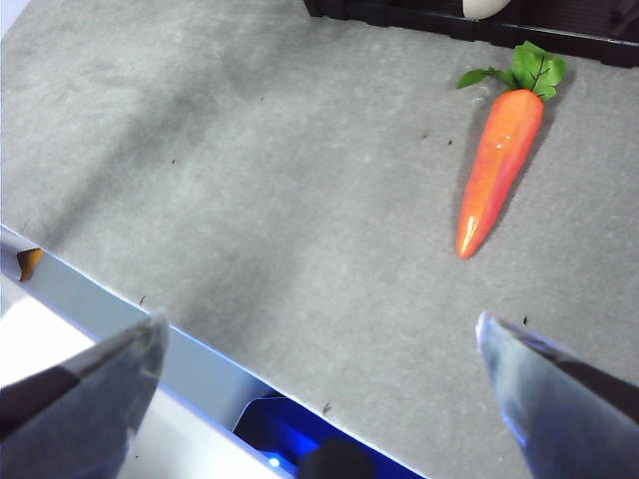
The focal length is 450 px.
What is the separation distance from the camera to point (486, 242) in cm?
35.6

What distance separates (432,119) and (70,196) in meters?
0.425

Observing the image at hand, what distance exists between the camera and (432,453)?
315 millimetres

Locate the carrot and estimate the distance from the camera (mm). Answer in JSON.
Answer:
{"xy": [497, 170], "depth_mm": 345}

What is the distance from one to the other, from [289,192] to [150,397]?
12.94 inches

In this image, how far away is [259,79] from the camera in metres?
0.507

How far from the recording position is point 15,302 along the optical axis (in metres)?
0.510

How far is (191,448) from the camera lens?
37.8 centimetres

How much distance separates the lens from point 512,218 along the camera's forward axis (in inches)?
14.05

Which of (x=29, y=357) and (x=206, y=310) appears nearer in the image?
(x=206, y=310)

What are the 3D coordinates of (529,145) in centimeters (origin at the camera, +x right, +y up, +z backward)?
(15.9, 7.3, -35.6)

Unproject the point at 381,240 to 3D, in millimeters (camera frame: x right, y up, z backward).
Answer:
(47, -3, -386)

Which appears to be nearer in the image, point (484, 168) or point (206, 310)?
point (484, 168)

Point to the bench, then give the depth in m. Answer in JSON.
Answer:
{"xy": [249, 181], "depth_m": 0.457}

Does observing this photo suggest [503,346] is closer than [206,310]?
Yes

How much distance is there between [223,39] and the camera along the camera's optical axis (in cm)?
55.4

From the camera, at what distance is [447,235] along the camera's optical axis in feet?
1.211

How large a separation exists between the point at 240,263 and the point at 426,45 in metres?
0.282

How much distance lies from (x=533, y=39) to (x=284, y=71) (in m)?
0.251
